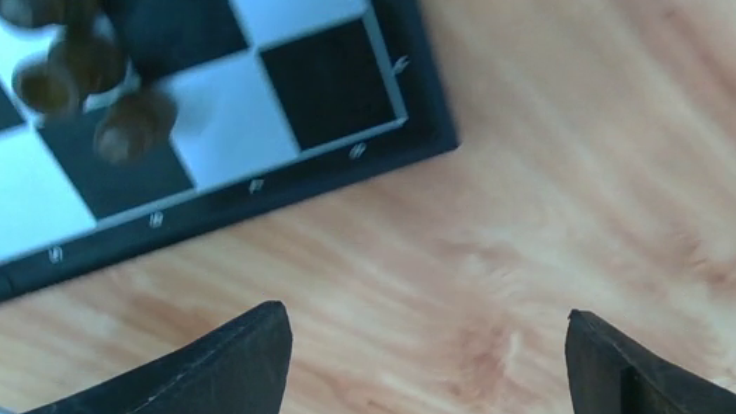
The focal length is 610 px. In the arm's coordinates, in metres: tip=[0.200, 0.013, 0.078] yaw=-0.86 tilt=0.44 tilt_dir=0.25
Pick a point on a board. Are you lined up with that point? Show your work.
Board: at (263, 18)
Where the gripper would land: (392, 209)
Error right in the image: about -0.033 m
Error up in the image: about 0.065 m
Image right, in the arm's axes = (cos(yaw), sin(yaw)) = (cos(-0.86), sin(-0.86)) = (0.652, -0.758)
Image up, in the arm's axes = (-sin(yaw), cos(yaw)) = (0.758, 0.652)
Move = error right * image right + error up * image up = -0.033 * (0.652, -0.758) + 0.065 * (0.758, 0.652) = (0.028, 0.067) m
Target = tip + move = (0.200, 0.013) + (0.028, 0.067) = (0.228, 0.080) m
Length of the move = sqrt(0.028^2 + 0.067^2) = 0.073 m
Lined up (within 0.02 m)? 0.073 >= 0.02, so no
